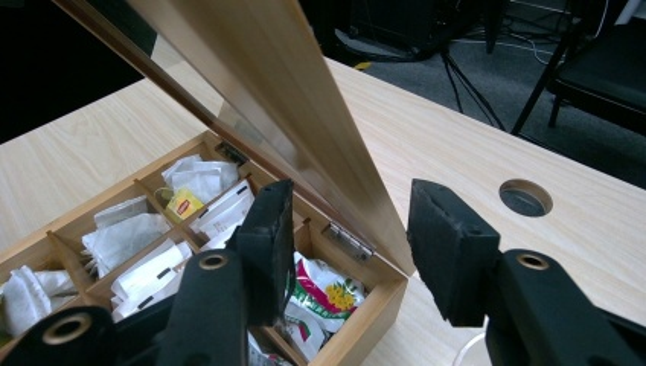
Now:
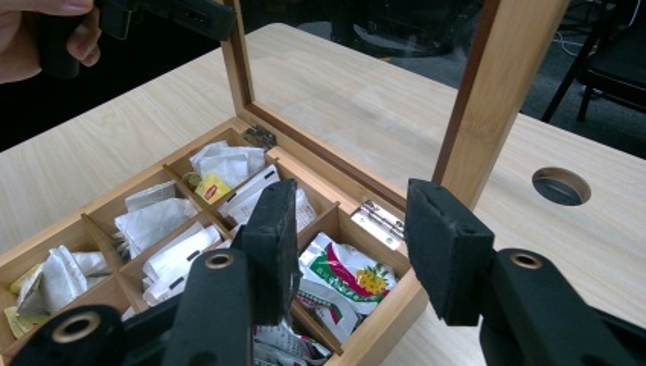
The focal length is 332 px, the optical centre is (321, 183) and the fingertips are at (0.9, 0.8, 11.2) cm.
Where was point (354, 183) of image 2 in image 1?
[324, 200]
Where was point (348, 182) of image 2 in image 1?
[318, 198]
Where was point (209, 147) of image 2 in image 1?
[182, 161]
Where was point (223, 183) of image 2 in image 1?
[195, 198]
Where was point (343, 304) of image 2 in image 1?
[311, 321]
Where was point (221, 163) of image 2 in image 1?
[194, 178]
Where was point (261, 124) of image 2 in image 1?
[235, 137]
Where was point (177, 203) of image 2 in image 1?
[148, 219]
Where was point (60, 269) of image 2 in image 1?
[23, 291]
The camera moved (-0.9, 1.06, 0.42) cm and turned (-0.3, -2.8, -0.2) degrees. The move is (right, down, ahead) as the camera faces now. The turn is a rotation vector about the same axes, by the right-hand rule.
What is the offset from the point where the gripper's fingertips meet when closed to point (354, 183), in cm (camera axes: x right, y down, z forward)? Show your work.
Same point in image 1: (324, 200)
Lens distortion: small
With the camera's turn undone = (324, 200) rotated by (0.3, 2.8, 0.2) degrees = (340, 198)
Disparity in y = 198 - 183 = 15 px
Pixels from centre = 198 - 183 = 15 px
Depth = (focal length * move down - pixels from centre * move ahead) / disparity = (332 * 1.06 - 15 * 0.42) / 15 = (351.92 - 6.3) / 15 = 345.62 / 15 = 23.0 cm
Right of the camera = (x - centre x) * depth / focal length = (354 - 321) * 23.0 / 332 = 2.3 cm
Down from the camera = (y - centre y) * depth / focal length = (183 - 183) * 23.0 / 332 = 0.0 cm
From the fingertips = (right, down, depth) - fingertips = (2.3, 0.0, 23.0) - (0.9, 0.8, 11.2) = (1.4, -0.8, 11.8) cm
Between the fingers? no
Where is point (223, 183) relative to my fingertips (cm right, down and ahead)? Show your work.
Same point in image 1: (195, 198)
Lens distortion: small
With the camera's turn undone = (195, 198) rotated by (0.3, 2.8, 0.2) degrees = (213, 196)
Disparity in y = 196 - 183 = 13 px
Pixels from centre = 196 - 183 = 13 px
Depth = (focal length * move down - pixels from centre * move ahead) / disparity = (332 * 1.06 - 13 * 0.42) / 13 = (351.92 - 5.46) / 13 = 346.46 / 13 = 26.7 cm
Right of the camera = (x - centre x) * depth / focal length = (223 - 321) * 26.7 / 332 = -7.9 cm
Down from the camera = (y - centre y) * depth / focal length = (183 - 183) * 26.7 / 332 = 0.0 cm
From the fingertips = (right, down, depth) - fingertips = (-7.9, 0.0, 26.7) - (0.9, 0.8, 11.2) = (-8.8, -0.8, 15.5) cm
Between the fingers? no
